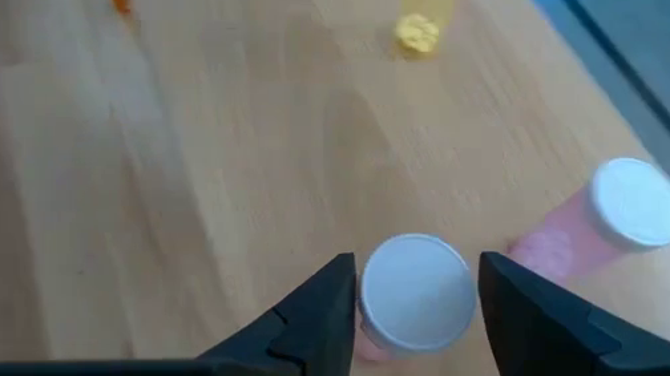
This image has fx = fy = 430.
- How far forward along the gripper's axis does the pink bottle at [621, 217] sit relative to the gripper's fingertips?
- 0.007 meters
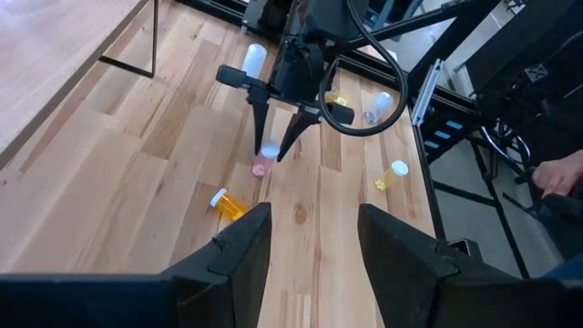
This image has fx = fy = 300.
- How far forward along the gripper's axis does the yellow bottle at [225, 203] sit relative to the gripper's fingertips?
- 0.244 meters
